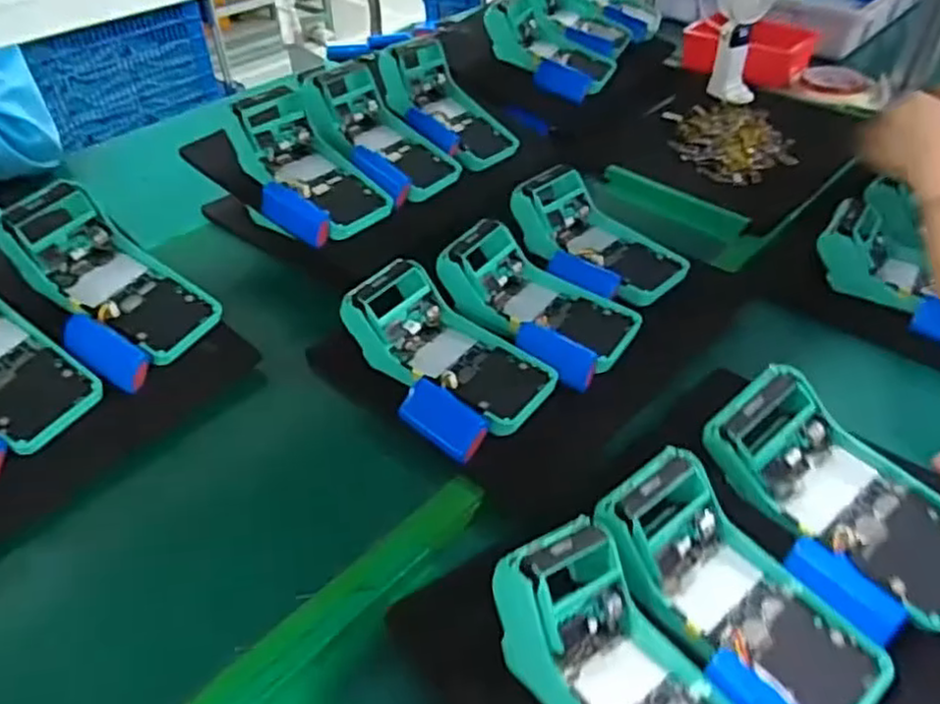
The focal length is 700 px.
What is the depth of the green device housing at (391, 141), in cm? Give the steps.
Edge pixels: (317, 70), (433, 196)
True size ≈ 17.7 cm
Apparent size = √((433 - 317)² + (196 - 70)²) = 171 px
Distance = focal length × true size / apparent size = 700 × 17.7 / 171 = 72.5 cm
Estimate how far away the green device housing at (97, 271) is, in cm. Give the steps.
Edge pixels: (13, 202), (188, 350)
True size ≈ 19.0 cm
Apparent size = √((188 - 13)² + (350 - 202)²) = 229 px
Distance = focal length × true size / apparent size = 700 × 19.0 / 229 = 58.1 cm
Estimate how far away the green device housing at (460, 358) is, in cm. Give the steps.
Edge pixels: (357, 285), (527, 420)
True size ≈ 17.4 cm
Apparent size = √((527 - 357)² + (420 - 285)²) = 217 px
Distance = focal length × true size / apparent size = 700 × 17.4 / 217 = 56.1 cm
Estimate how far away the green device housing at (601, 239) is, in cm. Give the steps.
Edge pixels: (520, 184), (660, 297)
True size ≈ 17.2 cm
Apparent size = √((660 - 520)² + (297 - 184)²) = 180 px
Distance = focal length × true size / apparent size = 700 × 17.2 / 180 = 66.9 cm
